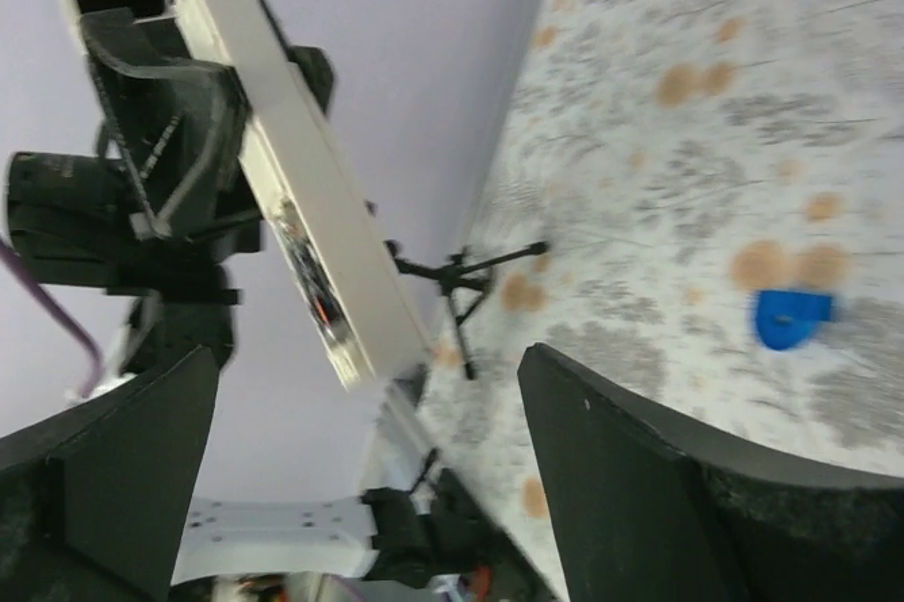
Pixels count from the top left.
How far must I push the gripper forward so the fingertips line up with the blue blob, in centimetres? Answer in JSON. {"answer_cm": 14.2}
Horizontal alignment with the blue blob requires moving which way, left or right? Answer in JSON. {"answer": "right"}
